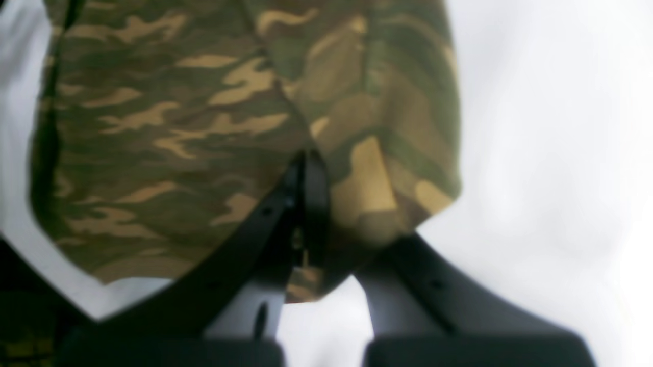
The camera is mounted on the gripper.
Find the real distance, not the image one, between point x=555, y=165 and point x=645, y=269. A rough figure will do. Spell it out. fifty-five millimetres
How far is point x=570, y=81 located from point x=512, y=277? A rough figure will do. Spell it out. ninety-five millimetres
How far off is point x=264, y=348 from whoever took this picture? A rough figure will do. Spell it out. thirty-eight millimetres
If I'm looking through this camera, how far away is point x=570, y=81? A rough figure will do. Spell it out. one hundred twenty-eight millimetres
